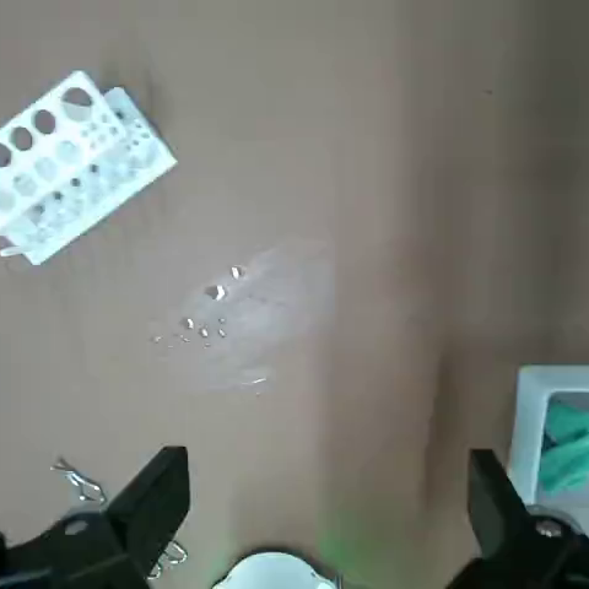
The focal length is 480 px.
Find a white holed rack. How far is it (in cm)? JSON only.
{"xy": [80, 152], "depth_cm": 45.9}
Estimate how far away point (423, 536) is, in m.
0.713
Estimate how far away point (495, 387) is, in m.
0.652
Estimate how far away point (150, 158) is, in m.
0.550
